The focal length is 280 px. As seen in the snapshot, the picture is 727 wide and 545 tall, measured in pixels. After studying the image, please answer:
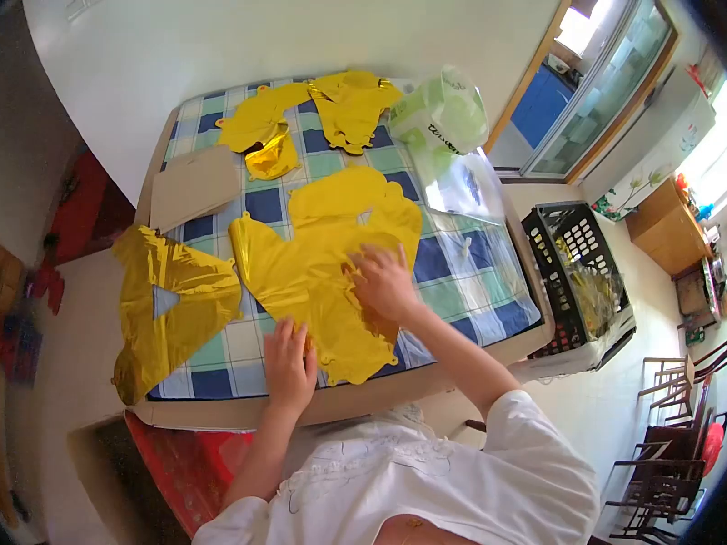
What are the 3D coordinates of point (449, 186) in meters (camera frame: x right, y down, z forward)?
(0.206, -0.202, 0.617)

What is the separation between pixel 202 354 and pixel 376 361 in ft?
0.991

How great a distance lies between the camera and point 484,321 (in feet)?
1.639

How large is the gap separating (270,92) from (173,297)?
0.649 meters

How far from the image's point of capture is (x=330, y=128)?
65.5 centimetres

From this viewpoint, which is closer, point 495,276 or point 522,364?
point 495,276

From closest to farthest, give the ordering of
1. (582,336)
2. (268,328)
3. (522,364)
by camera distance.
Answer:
(268,328), (582,336), (522,364)

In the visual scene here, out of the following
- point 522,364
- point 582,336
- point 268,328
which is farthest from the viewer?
point 522,364

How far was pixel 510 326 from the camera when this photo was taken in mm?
509

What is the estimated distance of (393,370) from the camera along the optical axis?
1.486 ft

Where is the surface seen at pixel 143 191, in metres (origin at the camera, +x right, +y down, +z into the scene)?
(-0.536, -0.200, 0.507)

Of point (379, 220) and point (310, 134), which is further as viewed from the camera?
point (310, 134)

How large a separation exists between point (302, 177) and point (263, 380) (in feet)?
1.364

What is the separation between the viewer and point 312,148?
0.604 metres

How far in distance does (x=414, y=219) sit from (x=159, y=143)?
71.5cm

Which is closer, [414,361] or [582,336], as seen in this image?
[414,361]

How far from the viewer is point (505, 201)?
2.123ft

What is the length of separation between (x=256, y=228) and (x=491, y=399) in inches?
20.08

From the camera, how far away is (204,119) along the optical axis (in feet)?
2.037

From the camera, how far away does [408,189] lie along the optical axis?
593mm

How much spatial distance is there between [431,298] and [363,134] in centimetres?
44.4

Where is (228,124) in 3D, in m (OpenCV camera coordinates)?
(-0.361, -0.401, 0.614)

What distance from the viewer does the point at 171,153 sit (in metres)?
0.563
